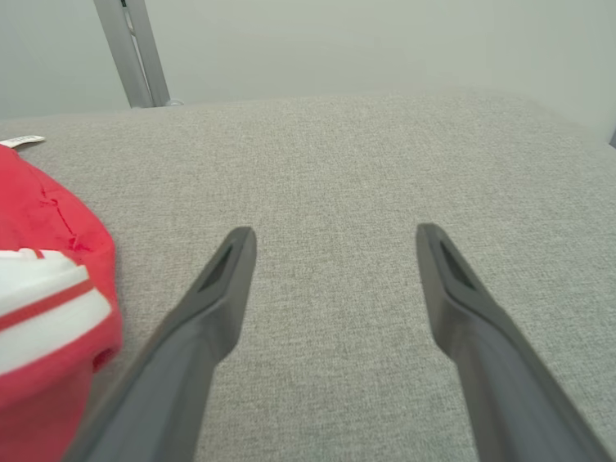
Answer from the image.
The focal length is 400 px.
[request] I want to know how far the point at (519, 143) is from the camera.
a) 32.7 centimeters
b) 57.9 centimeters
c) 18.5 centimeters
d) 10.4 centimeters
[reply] a
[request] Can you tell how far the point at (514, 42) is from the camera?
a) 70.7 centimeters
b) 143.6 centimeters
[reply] a
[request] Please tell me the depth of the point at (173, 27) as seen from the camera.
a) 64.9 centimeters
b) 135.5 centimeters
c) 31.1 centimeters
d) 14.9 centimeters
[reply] a
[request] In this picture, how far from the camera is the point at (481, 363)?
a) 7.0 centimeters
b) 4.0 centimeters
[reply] a
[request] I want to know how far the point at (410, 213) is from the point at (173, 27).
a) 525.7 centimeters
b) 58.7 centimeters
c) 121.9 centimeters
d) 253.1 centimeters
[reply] b
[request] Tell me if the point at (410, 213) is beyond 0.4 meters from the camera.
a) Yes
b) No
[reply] b
